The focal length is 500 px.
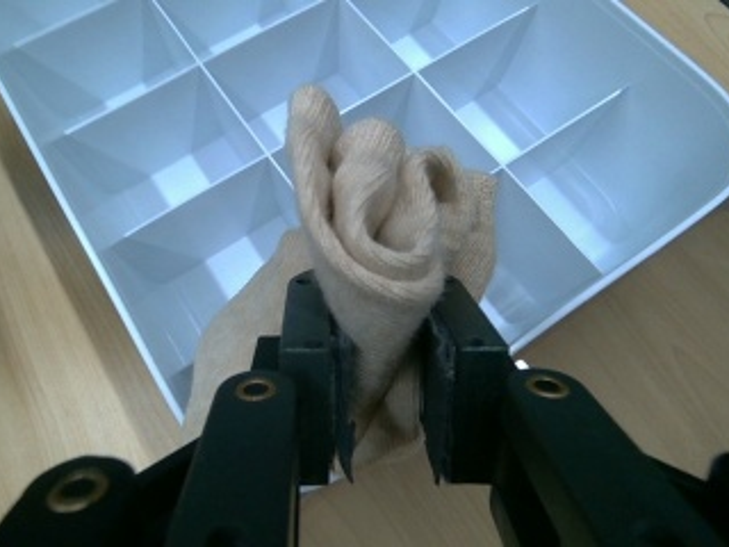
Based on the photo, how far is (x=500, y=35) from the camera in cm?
25.1

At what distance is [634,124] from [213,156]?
0.212 meters

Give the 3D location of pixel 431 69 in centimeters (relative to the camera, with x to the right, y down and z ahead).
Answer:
(3.1, -9.7, 23.8)

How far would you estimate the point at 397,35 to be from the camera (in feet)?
0.989

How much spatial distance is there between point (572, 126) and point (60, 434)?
276 millimetres

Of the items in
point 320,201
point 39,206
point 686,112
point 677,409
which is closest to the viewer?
point 320,201

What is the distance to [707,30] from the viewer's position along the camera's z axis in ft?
1.044

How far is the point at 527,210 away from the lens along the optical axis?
217mm

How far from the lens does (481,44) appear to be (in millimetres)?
247

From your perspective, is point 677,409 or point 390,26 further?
point 390,26

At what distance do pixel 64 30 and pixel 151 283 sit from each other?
0.135 m

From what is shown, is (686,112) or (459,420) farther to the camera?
(686,112)

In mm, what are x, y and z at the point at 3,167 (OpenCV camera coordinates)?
(-208, -61, 268)

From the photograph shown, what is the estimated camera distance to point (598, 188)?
0.273m

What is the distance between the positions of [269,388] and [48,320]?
228 mm

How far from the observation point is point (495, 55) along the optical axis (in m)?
0.265

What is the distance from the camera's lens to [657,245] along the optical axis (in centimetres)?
18.0

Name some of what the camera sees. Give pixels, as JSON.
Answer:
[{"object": "rolled beige sock", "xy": [381, 229]}]
